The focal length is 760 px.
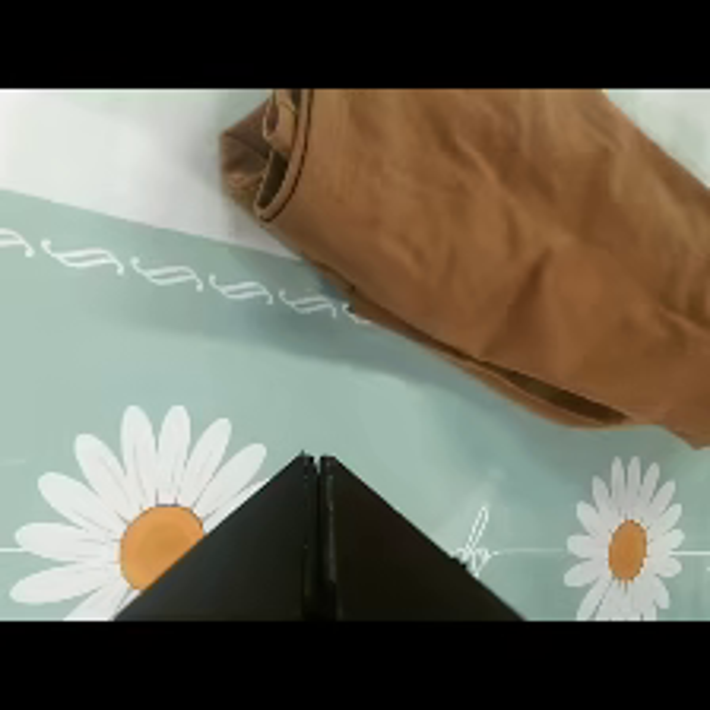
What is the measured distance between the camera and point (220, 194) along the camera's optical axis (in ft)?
1.078

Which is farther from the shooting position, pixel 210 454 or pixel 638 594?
pixel 638 594

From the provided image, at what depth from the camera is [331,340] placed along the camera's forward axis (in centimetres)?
36.1

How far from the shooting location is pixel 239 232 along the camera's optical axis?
334 millimetres

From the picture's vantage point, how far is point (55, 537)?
0.292m

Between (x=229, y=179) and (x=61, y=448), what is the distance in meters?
0.133

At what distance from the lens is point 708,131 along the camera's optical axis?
0.523 metres

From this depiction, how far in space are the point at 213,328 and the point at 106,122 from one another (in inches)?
3.66

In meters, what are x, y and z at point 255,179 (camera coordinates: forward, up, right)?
(0.332, 0.082, -0.033)

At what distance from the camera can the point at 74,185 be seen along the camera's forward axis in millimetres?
295

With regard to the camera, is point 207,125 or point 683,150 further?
point 683,150

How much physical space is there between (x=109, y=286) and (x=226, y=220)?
0.197 ft

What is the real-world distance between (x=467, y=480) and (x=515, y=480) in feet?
0.119

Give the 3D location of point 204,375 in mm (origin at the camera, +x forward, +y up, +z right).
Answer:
(325, -4, -54)

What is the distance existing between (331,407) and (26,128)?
17.5cm

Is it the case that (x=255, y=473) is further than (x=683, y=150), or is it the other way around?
(x=683, y=150)

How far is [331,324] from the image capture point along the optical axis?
0.361 m

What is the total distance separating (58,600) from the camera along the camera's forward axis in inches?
11.53

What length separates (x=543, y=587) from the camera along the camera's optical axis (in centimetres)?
44.3

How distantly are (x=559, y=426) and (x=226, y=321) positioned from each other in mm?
222

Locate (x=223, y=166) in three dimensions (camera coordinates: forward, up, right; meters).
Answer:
(0.328, 0.087, -0.046)
